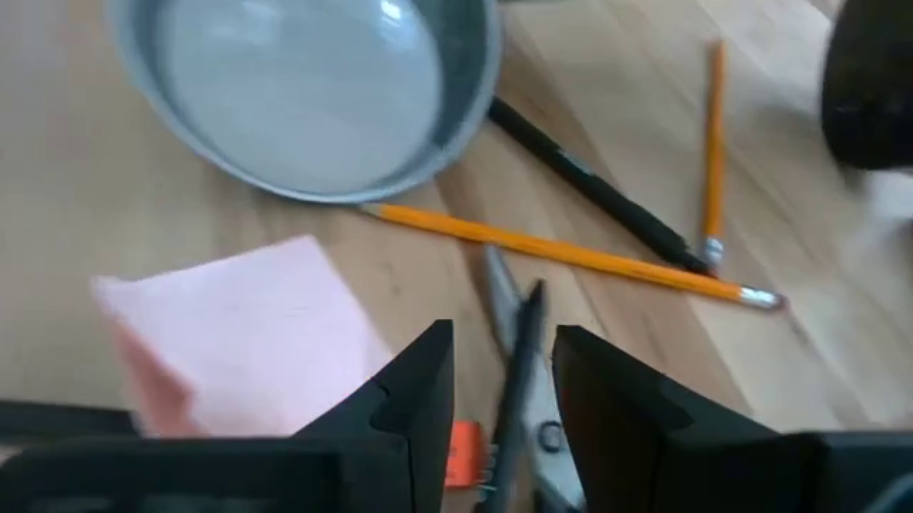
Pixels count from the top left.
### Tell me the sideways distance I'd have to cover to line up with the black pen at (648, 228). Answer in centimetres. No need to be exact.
right: 7 centimetres

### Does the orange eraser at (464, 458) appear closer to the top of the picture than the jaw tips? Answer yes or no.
no

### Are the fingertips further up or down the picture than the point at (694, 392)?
up

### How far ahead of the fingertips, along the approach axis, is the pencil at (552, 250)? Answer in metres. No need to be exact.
0.09 metres

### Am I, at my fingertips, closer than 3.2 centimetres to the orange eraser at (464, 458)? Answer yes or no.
no

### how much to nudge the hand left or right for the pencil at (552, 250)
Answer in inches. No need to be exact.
right: 1 inch

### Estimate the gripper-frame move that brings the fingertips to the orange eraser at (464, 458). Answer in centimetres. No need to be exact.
left: 1 centimetre, down: 6 centimetres, forward: 2 centimetres

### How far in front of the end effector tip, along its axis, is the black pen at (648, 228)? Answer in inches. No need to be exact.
4 inches

